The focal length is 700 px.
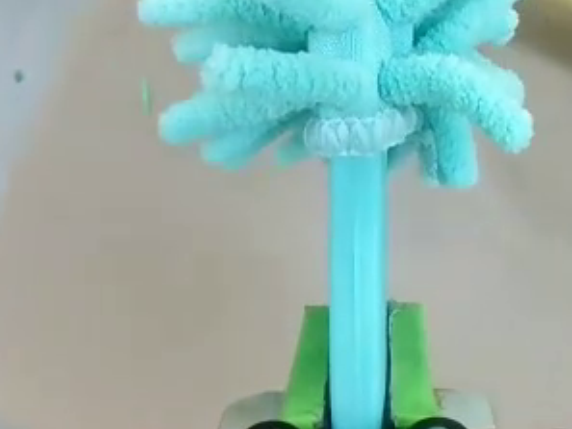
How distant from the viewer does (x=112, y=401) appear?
1.779ft

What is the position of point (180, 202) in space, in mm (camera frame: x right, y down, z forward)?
(-84, -9, 546)

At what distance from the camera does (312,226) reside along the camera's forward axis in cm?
54.9

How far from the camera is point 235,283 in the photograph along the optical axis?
21.55 inches

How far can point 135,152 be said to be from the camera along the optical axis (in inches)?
21.46

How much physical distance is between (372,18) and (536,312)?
1.671 feet

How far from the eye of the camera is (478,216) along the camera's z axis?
21.86 inches

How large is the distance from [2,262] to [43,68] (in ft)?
3.018

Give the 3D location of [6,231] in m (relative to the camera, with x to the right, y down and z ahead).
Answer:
(-0.228, 0.016, 0.541)

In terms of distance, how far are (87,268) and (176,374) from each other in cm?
10.9

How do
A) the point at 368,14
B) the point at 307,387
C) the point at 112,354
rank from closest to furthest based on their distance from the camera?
the point at 368,14 → the point at 307,387 → the point at 112,354

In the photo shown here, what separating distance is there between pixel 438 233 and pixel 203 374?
0.219 meters

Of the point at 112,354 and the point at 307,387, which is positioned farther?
the point at 112,354

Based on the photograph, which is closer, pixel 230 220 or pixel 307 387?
pixel 307 387

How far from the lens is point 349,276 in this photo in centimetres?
11.7

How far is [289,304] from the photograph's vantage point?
549 mm

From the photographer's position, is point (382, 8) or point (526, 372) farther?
point (526, 372)

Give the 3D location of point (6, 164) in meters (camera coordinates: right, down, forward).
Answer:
(-0.565, -0.095, 1.334)

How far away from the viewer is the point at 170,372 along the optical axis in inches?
21.43

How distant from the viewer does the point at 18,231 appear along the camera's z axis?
541 millimetres

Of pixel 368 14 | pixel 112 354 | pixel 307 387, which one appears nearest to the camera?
pixel 368 14

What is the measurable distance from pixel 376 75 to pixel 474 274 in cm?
47.8

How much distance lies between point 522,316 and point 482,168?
0.424 ft
